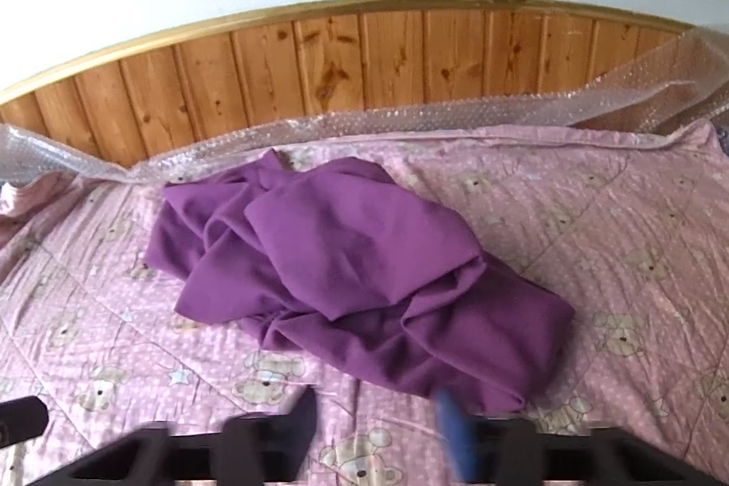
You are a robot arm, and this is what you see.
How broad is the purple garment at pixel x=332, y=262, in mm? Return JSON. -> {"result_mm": 177}
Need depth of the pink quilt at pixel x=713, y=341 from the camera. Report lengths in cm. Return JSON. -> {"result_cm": 39.6}
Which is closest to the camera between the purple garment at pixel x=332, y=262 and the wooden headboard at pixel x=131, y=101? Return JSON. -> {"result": "purple garment"}
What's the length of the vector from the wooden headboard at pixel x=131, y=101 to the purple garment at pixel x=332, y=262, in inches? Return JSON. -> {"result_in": 18.5}
